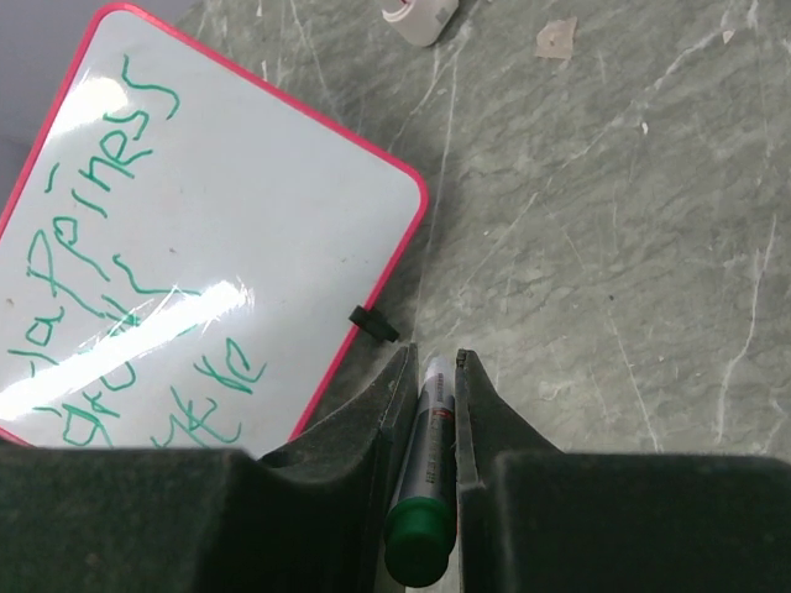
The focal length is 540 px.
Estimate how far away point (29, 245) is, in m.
0.407
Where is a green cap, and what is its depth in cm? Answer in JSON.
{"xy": [420, 524], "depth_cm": 7.6}
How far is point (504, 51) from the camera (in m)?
0.421
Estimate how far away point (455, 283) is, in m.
0.403
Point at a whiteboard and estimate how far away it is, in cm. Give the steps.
Location: (210, 219)
Edges: (13, 190), (334, 369)
Apparent size = √((334 − 13)² + (369 − 190)²) = 368 px
Real size ≈ 27.8 cm
Distance from the camera = focal length × real size / apparent size = 540 × 27.8 / 368 = 40.8 cm
